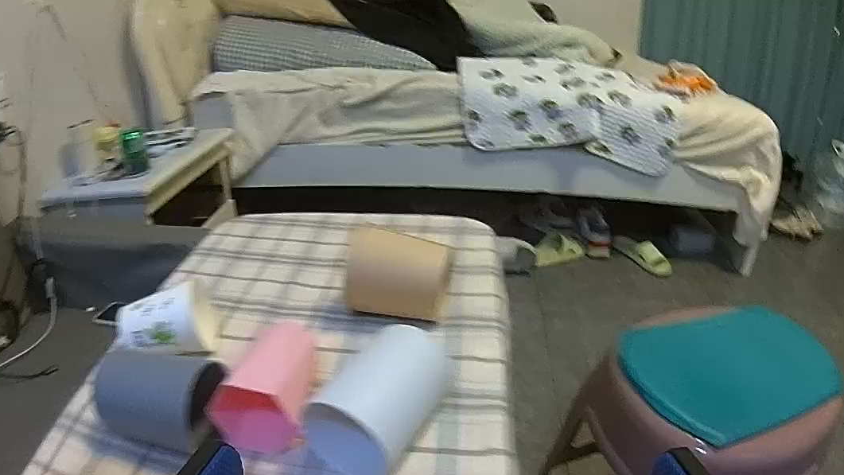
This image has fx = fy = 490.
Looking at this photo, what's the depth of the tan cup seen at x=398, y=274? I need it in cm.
Approximately 43.5cm

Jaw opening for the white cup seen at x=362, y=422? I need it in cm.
Approximately 6.5cm

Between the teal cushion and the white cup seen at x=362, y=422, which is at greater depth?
The teal cushion

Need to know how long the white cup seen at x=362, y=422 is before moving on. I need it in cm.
Approximately 11.8cm

